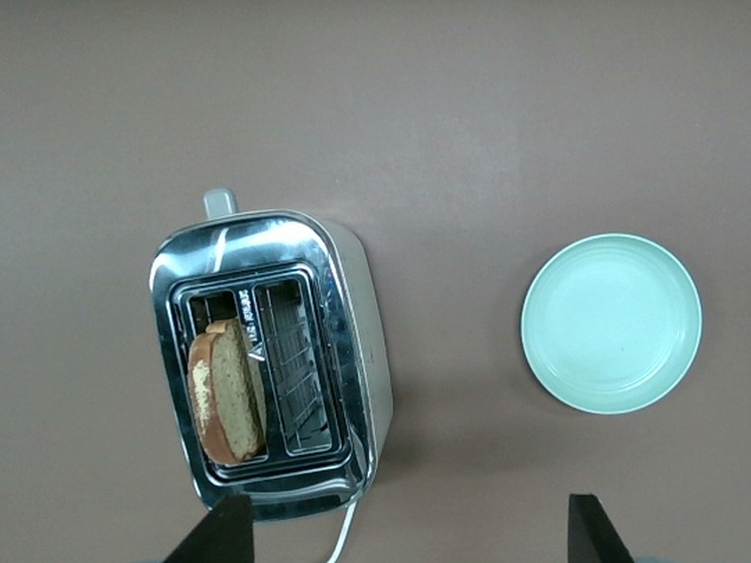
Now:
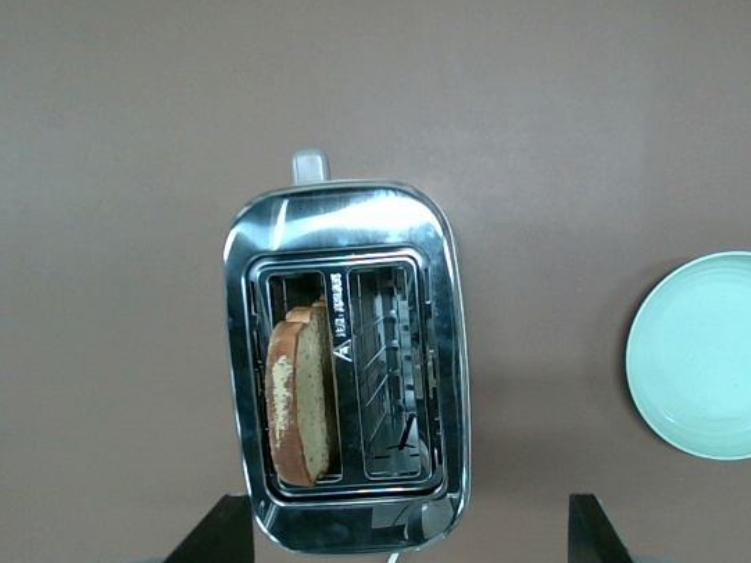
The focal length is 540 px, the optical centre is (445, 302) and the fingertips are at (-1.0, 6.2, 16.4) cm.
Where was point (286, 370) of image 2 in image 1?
[203, 371]
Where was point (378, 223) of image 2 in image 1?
[272, 246]
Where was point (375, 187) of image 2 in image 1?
[266, 217]
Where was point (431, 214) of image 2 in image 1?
[314, 233]
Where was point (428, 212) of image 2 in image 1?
[312, 233]
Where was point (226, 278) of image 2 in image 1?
[154, 302]
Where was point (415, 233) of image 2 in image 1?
[303, 250]
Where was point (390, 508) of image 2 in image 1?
[311, 478]
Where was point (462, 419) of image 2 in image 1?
[361, 397]
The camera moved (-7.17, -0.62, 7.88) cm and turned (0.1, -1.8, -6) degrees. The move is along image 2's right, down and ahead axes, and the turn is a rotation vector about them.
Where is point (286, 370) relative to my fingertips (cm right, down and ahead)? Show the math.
Same point in image 1: (203, 371)
Lens distortion: small
Corrected for the turn = (203, 371) rotated by (-0.1, 1.8, 6) degrees = (217, 347)
Disparity in x = 217 - 286 = -69 px
Pixels from centre = 217 - 445 = -228 px
Depth = (focal length × move right - pixels from centre × move ahead) / disparity = (540 × (-7.17) - (-228) × 7.88) / (-69) = (-3871.8 - (-1796.64)) / (-69) = -2075.16 / (-69) = 30.1 cm
Right of the camera = (x - centre x) × depth / focal length = (286 - 445) × 30.1 / 540 = -8.9 cm
Down from the camera = (y - centre y) × depth / focal length = (370 - 302) × 30.1 / 540 = 3.8 cm
From the fingertips = (right, down, depth) - fingertips = (-8.9, 3.8, 30.1) - (-1.0, 6.2, 16.4) = (-7.9, -2.4, 13.7) cm
Between the fingers? no
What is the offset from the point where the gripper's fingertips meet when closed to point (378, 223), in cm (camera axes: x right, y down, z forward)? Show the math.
Same point in image 1: (272, 246)
Lens distortion: small
Corrected for the turn = (272, 246) rotated by (-0.1, 1.8, 6) degrees = (297, 231)
Disparity in x = 297 - 378 = -81 px
Pixels from centre = 297 - 445 = -148 px
Depth = (focal length × move right - pixels from centre × move ahead) / disparity = (540 × (-7.17) - (-148) × 7.88) / (-81) = (-3871.8 - (-1166.24)) / (-81) = -2705.56 / (-81) = 33.4 cm
Right of the camera = (x - centre x) × depth / focal length = (378 - 445) × 33.4 / 540 = -4.1 cm
Down from the camera = (y - centre y) × depth / focal length = (223 - 302) × 33.4 / 540 = -4.9 cm
From the fingertips = (right, down, depth) - fingertips = (-4.1, -4.9, 33.4) - (-1.0, 6.2, 16.4) = (-3.1, -11.1, 17.0) cm
Between the fingers? no
